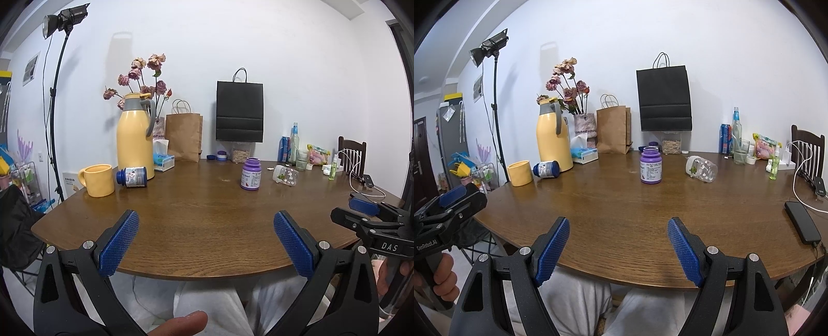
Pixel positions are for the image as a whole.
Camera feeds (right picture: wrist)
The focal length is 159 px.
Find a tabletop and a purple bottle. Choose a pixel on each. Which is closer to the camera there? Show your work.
Tabletop: at (621, 207), depth ≈ 35.6 cm
Purple bottle: at (651, 168), depth ≈ 44.0 cm
Comparison: 35.6 < 44.0
Closer to the camera: tabletop
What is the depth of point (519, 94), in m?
1.07
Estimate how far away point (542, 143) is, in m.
0.58
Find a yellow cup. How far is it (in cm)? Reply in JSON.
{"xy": [520, 173], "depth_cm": 51.2}
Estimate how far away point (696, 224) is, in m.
0.27
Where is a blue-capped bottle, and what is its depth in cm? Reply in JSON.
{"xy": [546, 169], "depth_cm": 54.5}
